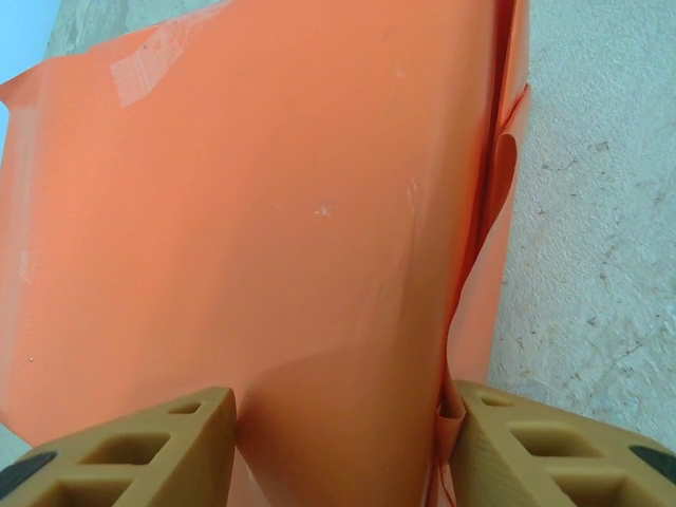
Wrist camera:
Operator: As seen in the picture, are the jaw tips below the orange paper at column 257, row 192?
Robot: yes
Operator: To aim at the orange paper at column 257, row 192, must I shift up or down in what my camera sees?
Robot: up
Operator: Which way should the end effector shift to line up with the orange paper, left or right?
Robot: left
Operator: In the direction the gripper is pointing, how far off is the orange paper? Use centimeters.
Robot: 2.5
